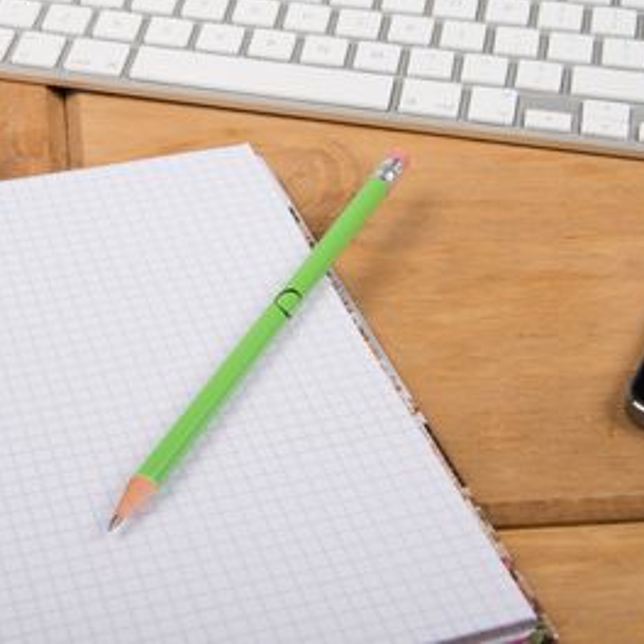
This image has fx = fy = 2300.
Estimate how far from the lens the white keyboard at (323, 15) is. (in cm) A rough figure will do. 85 cm
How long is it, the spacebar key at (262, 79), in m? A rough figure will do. 0.09 m
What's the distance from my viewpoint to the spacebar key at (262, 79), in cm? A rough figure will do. 82 cm
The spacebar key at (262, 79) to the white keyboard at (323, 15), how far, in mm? 43 mm
